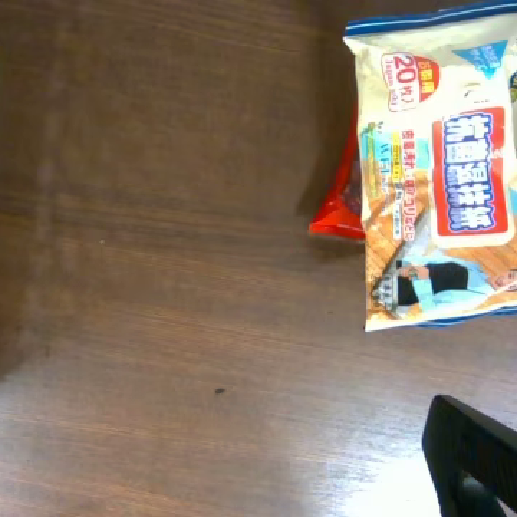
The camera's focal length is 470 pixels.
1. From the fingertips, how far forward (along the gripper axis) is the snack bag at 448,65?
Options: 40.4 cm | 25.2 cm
25.2 cm
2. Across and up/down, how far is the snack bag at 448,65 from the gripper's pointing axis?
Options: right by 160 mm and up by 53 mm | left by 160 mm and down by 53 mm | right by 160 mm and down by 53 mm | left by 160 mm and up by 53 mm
right by 160 mm and up by 53 mm
